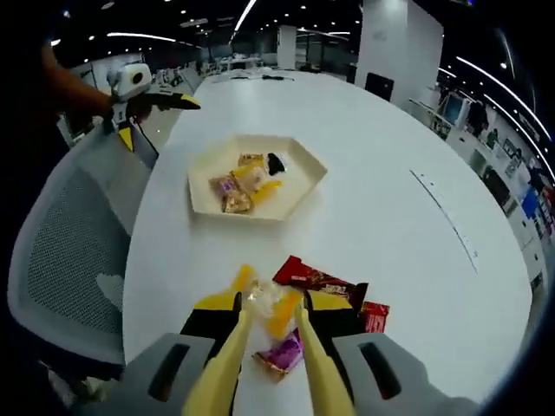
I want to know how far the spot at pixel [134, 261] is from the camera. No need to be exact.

It's roughly 190 millimetres from the lens.

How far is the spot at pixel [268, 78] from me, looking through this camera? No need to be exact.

956 millimetres or so.

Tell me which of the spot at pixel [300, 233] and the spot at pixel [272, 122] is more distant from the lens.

The spot at pixel [272, 122] sits farther back.

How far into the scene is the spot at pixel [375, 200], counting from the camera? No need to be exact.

Roughly 274 millimetres.

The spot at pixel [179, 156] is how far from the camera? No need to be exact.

It's 344 millimetres away.

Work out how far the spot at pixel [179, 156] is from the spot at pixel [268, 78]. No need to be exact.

Close to 981 millimetres.

